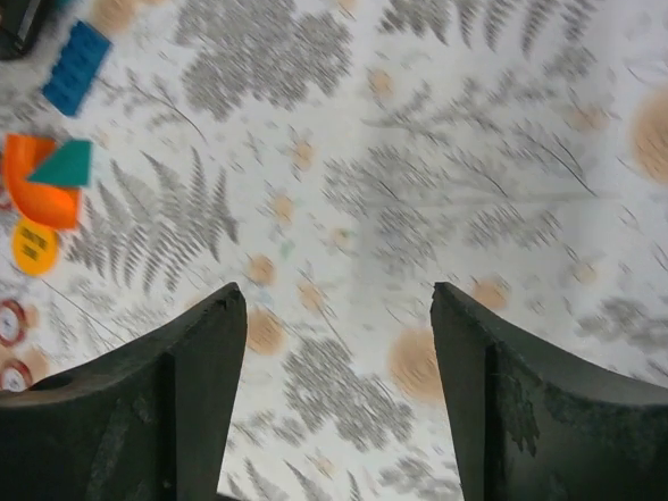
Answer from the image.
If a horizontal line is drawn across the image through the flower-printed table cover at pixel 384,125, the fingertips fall below it.
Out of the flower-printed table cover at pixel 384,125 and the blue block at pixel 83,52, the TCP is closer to the flower-printed table cover.
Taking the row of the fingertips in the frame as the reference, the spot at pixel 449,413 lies below it.
